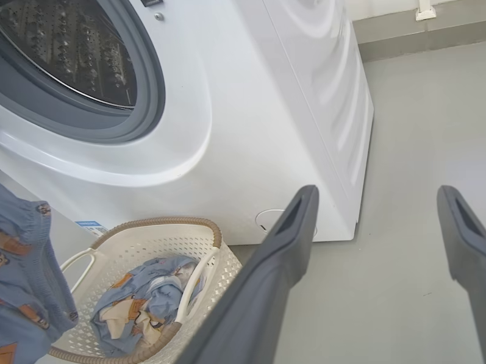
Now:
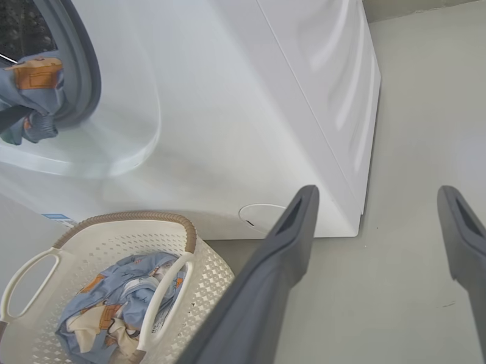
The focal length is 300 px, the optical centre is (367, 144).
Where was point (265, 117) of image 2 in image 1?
[288, 138]
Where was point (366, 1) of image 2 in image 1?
[361, 44]
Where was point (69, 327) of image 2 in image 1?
[102, 316]
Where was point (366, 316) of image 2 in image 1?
[359, 304]
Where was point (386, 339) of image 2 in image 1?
[375, 322]
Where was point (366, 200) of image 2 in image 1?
[360, 212]
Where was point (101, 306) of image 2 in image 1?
[130, 299]
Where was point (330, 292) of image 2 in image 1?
[329, 286]
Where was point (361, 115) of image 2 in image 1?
[357, 140]
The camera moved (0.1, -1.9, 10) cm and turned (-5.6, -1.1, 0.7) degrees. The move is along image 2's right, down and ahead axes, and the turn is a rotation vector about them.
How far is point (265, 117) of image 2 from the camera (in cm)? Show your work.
In image 1: (288, 138)
Lens distortion: small
Corrected for the turn = (288, 138) rotated by (5.6, 1.1, -0.7) degrees = (293, 110)
Parallax in x = 293 − 265 = 28 px
Pixels from centre = 293 − 367 = -74 px
Depth = (focal length × move right − pixels from centre × move ahead) ÷ parallax = (300 × 0.1 − (-74) × 10) ÷ 28 = (30 − (-740)) ÷ 28 = 770 ÷ 28 = 27.5 cm
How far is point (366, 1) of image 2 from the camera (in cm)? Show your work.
In image 1: (361, 44)
Lens distortion: small
Corrected for the turn = (361, 44) rotated by (5.6, 1.1, -0.7) degrees = (365, 10)
Parallax in y = 10 − 1 = 9 px, too small to triangulate
Depth ≈ 86.2 cm
